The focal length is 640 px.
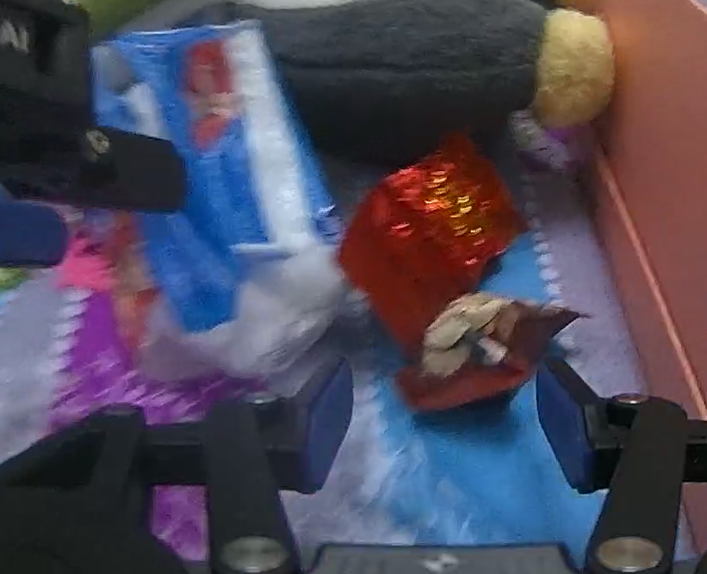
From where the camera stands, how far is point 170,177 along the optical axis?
0.504ft

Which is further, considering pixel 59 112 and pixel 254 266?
pixel 254 266

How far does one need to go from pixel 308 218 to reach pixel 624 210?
121 mm

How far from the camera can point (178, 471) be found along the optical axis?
8.8 cm

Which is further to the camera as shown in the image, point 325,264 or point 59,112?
point 325,264

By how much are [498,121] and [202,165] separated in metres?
0.121

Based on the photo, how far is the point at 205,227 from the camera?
0.204 metres

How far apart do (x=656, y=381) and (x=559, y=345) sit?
3.9cm

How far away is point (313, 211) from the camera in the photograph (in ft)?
0.715

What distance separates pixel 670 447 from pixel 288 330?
138mm

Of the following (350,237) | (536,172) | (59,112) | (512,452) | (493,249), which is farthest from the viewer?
(536,172)

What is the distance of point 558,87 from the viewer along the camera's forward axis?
0.773 ft

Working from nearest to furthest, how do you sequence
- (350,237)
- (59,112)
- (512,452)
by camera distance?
1. (59,112)
2. (512,452)
3. (350,237)

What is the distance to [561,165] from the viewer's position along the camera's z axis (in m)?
0.306

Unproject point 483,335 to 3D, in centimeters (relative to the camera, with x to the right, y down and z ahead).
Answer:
(4.0, 1.5, 19.4)

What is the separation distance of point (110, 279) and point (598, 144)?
0.218 meters

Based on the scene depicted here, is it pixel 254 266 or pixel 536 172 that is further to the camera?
pixel 536 172

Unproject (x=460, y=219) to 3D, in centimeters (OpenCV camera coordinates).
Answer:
(4.1, -2.6, 24.6)

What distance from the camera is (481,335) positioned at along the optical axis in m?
0.194

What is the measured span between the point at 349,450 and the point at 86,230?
0.161m

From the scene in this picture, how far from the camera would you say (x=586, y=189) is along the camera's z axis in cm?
28.1

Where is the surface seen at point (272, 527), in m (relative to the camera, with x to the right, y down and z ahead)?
(-0.009, 0.026, 0.066)

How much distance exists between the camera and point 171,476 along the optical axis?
8.9 centimetres
